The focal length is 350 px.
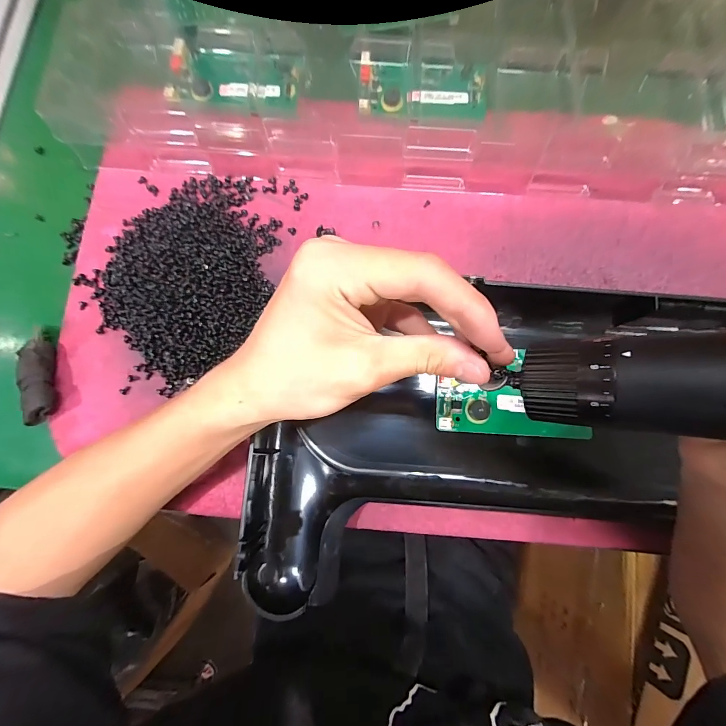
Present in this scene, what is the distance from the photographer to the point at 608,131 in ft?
0.963

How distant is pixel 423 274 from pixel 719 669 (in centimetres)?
33.2

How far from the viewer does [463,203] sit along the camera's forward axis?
0.923 ft

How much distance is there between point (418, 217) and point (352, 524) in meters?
0.233

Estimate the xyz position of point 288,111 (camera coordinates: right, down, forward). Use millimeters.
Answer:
(-61, -206, 289)

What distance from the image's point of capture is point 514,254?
0.902 ft

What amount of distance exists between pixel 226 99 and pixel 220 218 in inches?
4.25

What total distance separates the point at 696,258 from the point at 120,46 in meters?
0.473

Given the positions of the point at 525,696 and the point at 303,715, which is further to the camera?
the point at 525,696

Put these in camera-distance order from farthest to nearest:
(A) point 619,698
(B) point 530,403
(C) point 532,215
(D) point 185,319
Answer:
(A) point 619,698 → (C) point 532,215 → (D) point 185,319 → (B) point 530,403

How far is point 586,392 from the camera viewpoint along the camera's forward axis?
0.126 metres

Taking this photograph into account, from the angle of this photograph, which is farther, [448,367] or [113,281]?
[113,281]

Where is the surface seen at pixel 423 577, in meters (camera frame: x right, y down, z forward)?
(0.065, 0.227, 0.374)

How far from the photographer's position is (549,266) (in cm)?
27.5

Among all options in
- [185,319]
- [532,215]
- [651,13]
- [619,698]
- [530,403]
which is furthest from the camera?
[619,698]

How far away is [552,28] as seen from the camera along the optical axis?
290mm

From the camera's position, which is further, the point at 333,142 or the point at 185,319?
the point at 333,142

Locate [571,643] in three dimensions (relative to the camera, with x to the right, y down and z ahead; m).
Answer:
(0.321, 0.432, 0.542)

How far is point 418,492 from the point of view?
0.240 meters

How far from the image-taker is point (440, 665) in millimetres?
332

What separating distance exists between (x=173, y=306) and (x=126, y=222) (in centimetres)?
8.7

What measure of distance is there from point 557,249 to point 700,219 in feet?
0.404

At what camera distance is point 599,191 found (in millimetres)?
283
